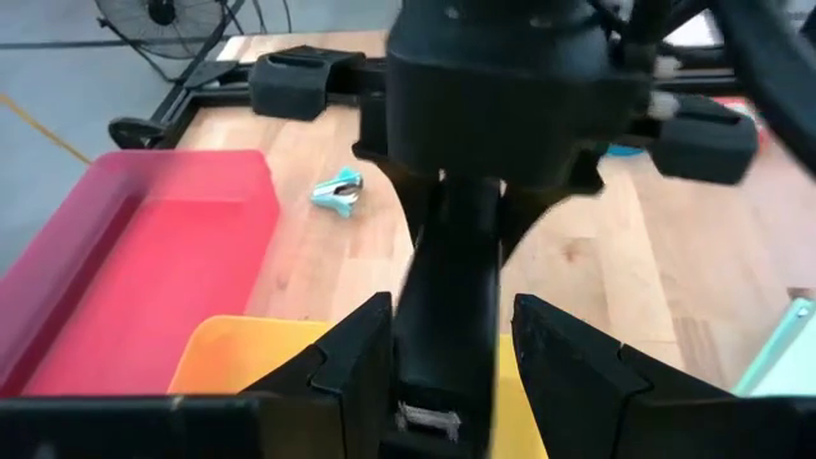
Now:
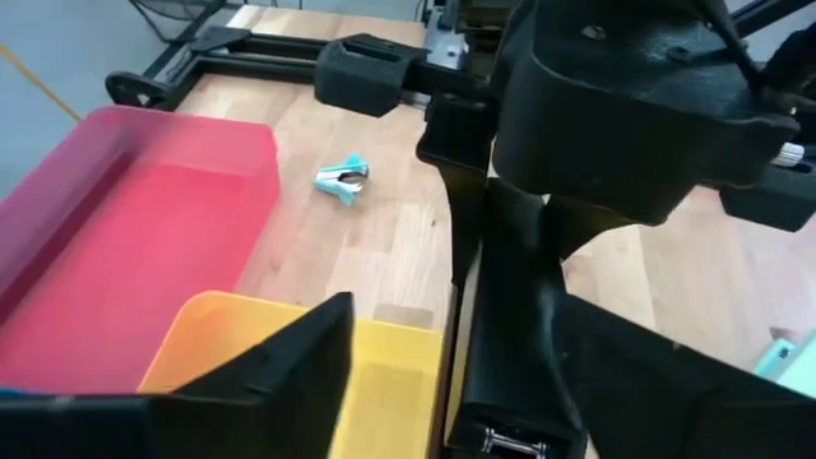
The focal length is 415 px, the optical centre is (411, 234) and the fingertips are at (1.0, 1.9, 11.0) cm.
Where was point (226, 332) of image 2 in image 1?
[236, 354]
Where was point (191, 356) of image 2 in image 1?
[204, 381]
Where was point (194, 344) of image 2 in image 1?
[206, 369]
